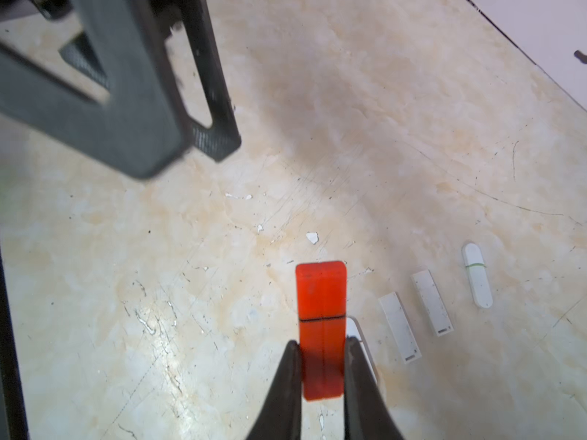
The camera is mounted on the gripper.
**In the real world, how wide is the red usb drive, in inches? Tell me briefly.**
About 0.6 in, judging by the image.

**So how far away from us is the red usb drive in this picture, in inches? Answer in a sentence.**
Its depth is about 3.3 in.

**What's the end-to-end length of the red usb drive, in inches? Tell me briefly.**
About 2.0 in, I think.

